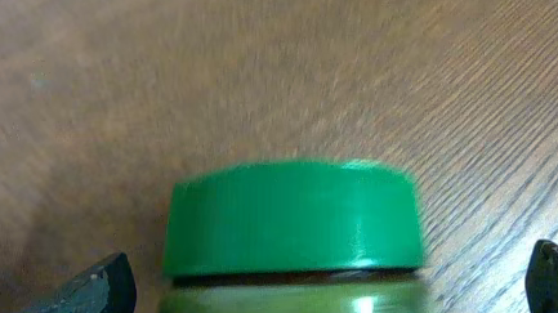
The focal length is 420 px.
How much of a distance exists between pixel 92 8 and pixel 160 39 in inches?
1.24

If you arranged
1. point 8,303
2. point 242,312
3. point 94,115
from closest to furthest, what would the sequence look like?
1. point 242,312
2. point 8,303
3. point 94,115

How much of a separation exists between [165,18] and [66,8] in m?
0.039

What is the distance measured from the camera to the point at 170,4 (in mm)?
182

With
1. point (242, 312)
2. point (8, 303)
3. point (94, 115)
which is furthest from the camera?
point (94, 115)

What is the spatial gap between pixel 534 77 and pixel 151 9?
0.589 feet

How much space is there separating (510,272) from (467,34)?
0.111 meters

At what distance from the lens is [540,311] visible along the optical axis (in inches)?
3.61

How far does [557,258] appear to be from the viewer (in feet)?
0.278

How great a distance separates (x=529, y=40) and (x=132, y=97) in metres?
0.188

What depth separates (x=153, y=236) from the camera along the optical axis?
0.497ft

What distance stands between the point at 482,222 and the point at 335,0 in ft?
0.387

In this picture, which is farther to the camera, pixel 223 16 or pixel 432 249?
pixel 223 16

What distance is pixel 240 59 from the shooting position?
0.177m

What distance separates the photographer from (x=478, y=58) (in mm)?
188

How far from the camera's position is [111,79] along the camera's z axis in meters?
0.169

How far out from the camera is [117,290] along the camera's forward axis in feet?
0.318

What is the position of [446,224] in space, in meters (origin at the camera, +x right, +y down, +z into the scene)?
(0.066, 0.027, 0.162)

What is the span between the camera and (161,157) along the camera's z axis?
161 millimetres

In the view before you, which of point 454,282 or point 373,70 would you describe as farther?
point 373,70

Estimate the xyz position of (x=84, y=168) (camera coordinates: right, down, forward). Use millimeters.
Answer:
(-69, 4, 157)

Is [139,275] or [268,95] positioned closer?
[139,275]

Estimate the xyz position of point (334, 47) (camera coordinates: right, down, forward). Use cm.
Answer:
(2.5, -4.9, 18.3)
